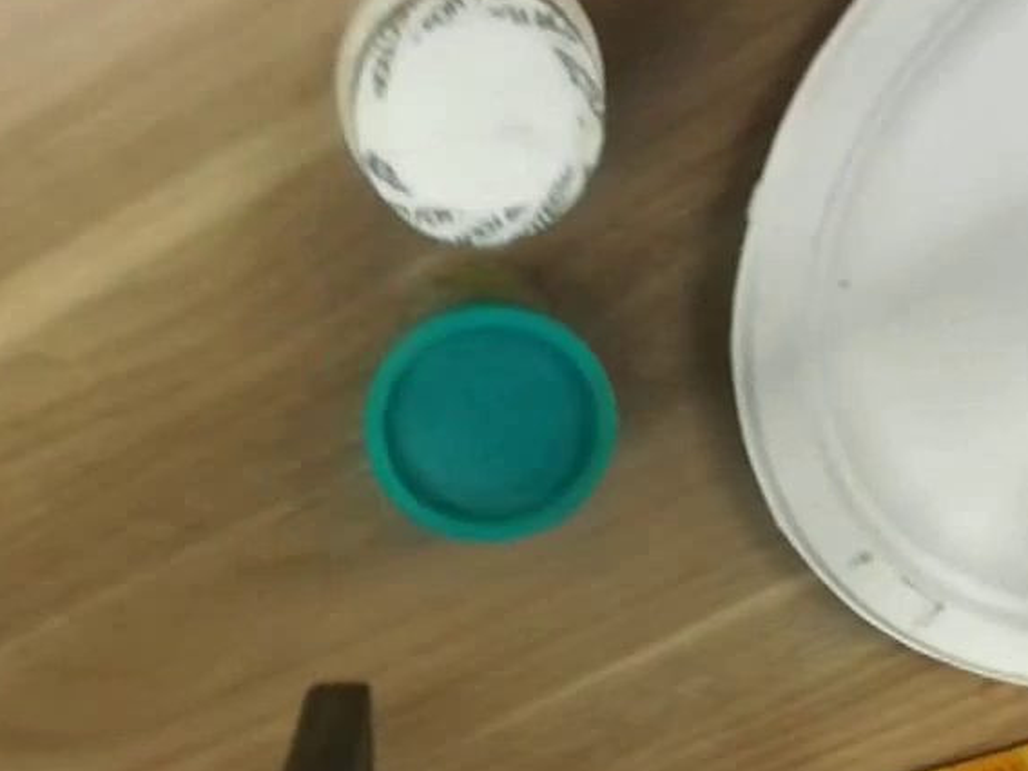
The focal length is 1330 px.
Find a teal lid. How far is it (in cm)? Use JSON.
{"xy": [495, 416], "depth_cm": 27.0}
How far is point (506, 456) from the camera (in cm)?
27.4
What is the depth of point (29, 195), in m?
0.294
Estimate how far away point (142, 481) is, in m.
0.329
